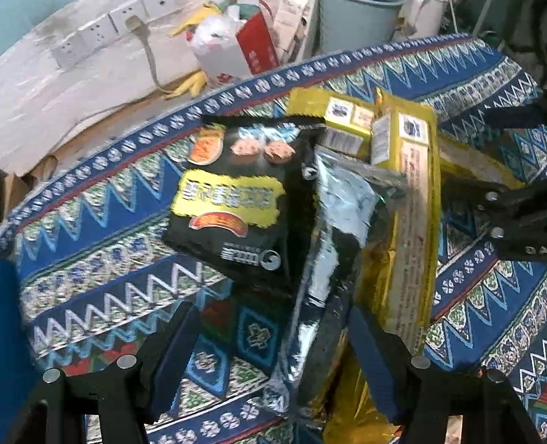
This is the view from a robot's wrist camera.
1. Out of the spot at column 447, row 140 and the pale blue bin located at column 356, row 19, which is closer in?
The spot at column 447, row 140
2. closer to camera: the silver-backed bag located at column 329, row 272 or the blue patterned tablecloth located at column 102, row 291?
The silver-backed bag
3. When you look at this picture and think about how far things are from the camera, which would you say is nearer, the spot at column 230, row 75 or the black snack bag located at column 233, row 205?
The black snack bag located at column 233, row 205
